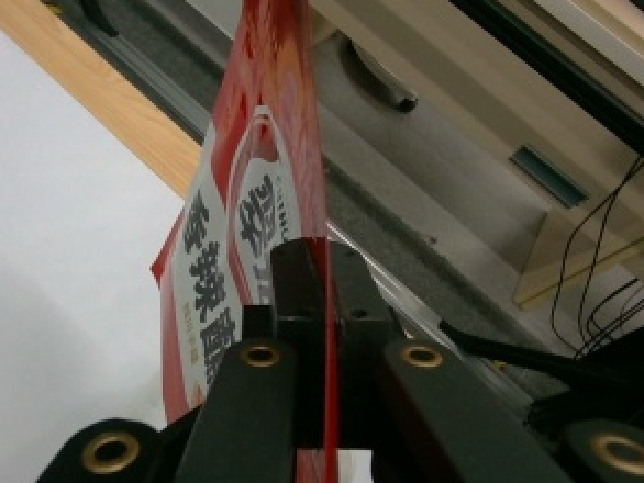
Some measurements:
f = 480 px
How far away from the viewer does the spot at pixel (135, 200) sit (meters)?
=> ~0.45 m
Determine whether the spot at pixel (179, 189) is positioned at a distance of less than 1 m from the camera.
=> yes
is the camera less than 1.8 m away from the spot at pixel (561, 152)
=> yes
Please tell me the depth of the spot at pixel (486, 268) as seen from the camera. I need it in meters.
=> ~1.62 m
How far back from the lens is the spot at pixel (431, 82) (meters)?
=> ~1.35 m
